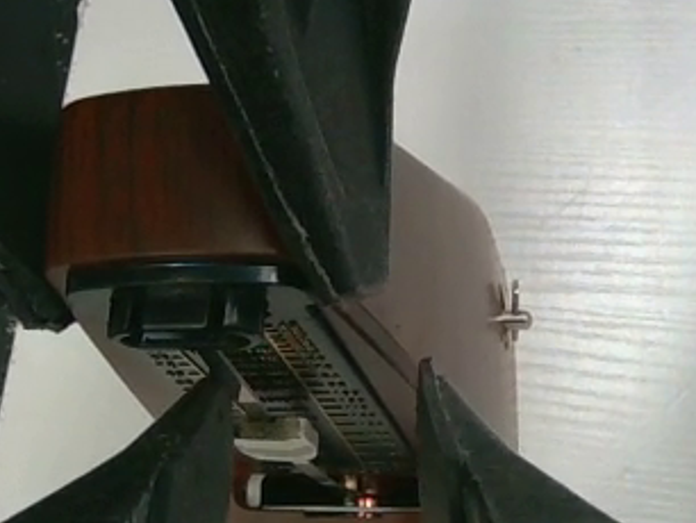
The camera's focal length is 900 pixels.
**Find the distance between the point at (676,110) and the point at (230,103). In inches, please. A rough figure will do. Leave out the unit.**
10

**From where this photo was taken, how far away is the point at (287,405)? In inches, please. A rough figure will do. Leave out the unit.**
6

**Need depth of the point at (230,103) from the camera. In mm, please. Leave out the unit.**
92

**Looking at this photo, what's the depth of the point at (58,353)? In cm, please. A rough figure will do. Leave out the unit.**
32

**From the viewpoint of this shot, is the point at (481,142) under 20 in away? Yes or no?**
Yes

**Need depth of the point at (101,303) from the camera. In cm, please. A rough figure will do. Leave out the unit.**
12

